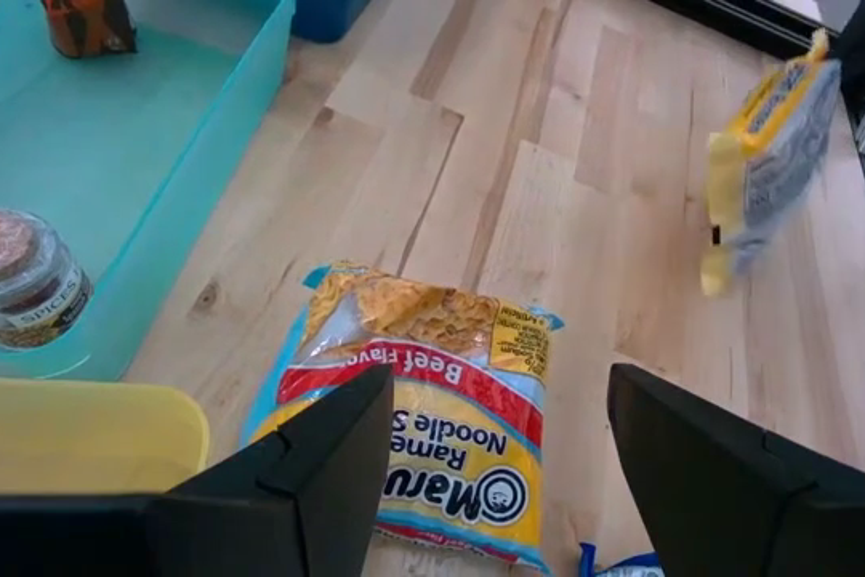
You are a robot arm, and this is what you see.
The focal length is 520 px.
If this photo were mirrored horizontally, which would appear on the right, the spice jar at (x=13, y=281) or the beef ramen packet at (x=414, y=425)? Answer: the spice jar
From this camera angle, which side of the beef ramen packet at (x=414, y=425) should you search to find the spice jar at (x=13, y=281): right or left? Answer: left
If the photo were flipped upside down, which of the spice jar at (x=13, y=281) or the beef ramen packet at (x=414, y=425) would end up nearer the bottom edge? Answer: the spice jar
